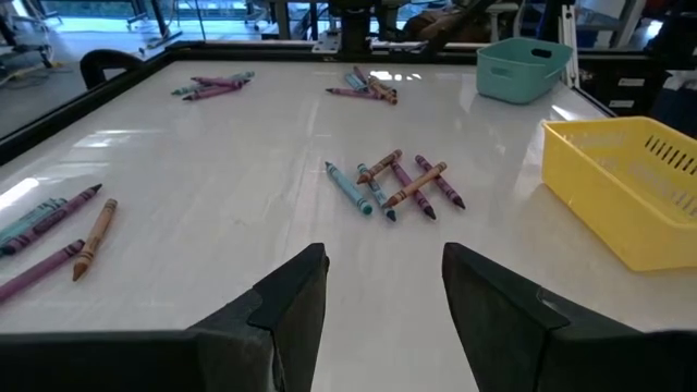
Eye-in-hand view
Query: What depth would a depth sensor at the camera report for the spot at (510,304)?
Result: 2.7 inches.
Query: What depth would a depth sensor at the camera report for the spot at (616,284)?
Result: 10.1 inches.
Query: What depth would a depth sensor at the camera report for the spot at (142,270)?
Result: 10.6 inches.
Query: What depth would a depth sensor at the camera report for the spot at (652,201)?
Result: 13.1 inches.
